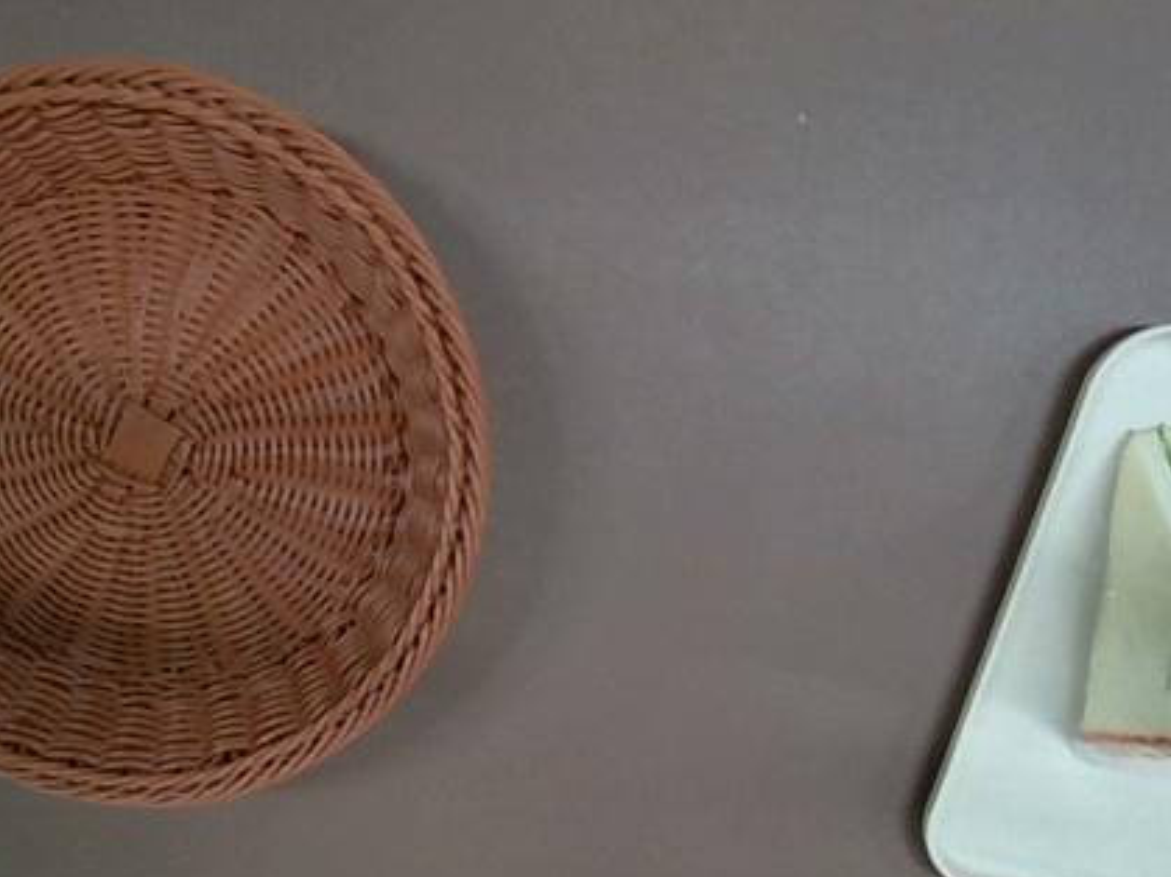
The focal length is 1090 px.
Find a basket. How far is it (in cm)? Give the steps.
Pixel: (127, 437)
Edges: (121, 62), (121, 802)
Size in the image = 802 - 62 = 740 px
Actual size ~ 29.0 cm
Distance = focal length * actual size / size in the image = 1090 * 29.0 / 740 = 42.7 cm
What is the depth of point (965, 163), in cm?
44.1
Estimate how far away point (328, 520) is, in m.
0.46
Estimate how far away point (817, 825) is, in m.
0.50
